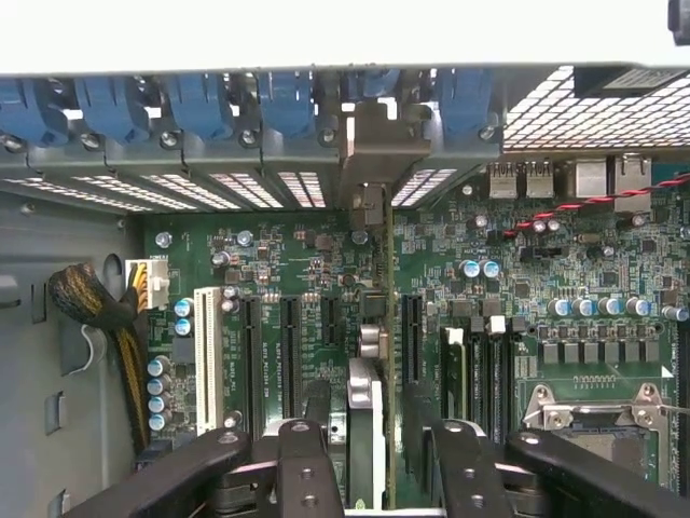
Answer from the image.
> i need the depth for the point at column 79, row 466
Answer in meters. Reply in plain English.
About 0.172 meters from the camera.
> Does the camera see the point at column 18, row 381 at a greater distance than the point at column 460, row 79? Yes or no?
yes
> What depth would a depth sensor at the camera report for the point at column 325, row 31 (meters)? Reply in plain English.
Looks like 0.067 meters.
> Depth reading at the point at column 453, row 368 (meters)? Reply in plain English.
Roughly 0.205 meters from the viewpoint.
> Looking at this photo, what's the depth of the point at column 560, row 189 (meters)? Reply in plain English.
Estimated at 0.202 meters.
